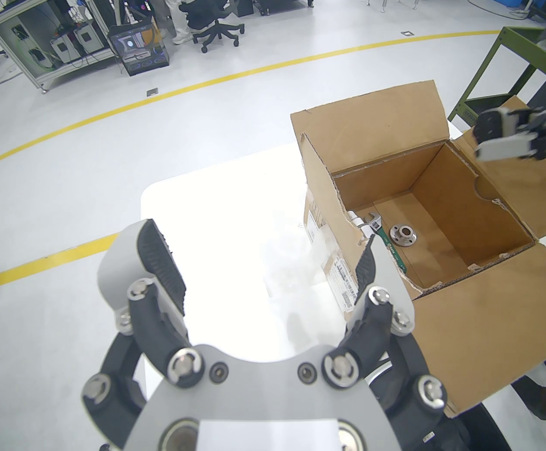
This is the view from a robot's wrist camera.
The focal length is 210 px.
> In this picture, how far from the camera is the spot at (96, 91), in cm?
Roughly 205.1 centimetres.
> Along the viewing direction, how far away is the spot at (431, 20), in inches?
97.9 inches.
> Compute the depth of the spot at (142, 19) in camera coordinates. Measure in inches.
Roughly 75.3 inches.
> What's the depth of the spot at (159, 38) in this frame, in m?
Roughly 2.030 metres from the viewpoint.
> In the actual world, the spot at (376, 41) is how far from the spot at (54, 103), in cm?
Straight line: 363.2 centimetres.
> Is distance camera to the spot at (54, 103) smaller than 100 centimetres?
no
